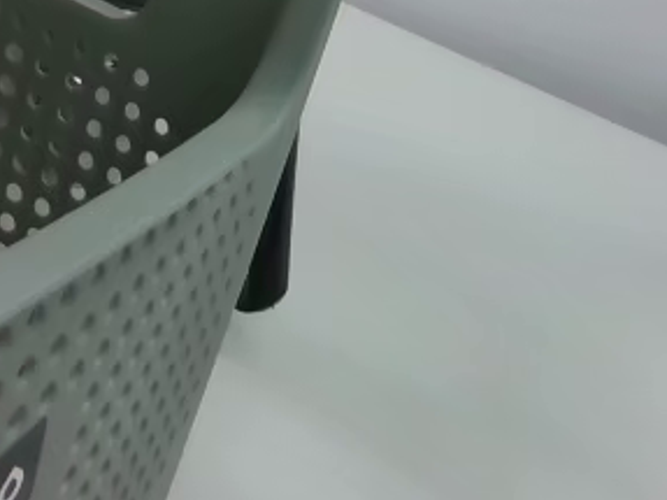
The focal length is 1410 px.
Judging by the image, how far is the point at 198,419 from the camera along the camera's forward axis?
0.460 metres

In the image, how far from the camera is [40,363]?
233 millimetres

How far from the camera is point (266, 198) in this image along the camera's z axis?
1.116 ft

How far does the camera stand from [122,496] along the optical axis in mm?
325

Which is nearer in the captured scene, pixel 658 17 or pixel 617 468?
pixel 617 468

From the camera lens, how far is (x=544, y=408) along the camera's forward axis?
53.8 centimetres

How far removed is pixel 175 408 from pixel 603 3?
0.606m

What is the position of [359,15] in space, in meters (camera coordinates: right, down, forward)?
(0.016, -0.148, 0.904)

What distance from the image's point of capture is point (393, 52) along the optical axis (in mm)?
864

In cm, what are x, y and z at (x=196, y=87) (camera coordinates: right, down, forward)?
(-3.7, -4.4, 38.4)

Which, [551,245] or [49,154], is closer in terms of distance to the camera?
[49,154]

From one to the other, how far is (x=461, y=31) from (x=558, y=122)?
0.374ft

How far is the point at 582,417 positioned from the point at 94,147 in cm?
23.3

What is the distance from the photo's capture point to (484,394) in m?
0.533

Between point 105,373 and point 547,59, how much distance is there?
2.219 ft

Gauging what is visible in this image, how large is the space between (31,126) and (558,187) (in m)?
0.395

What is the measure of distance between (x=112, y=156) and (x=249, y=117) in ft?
0.421

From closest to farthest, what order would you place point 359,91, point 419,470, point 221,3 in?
point 221,3, point 419,470, point 359,91

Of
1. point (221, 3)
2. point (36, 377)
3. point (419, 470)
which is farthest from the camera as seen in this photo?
point (419, 470)

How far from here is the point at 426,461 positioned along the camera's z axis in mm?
481

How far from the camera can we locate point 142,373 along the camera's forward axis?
297mm

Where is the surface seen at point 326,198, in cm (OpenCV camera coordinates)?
(-0.3, -2.3, 64.5)
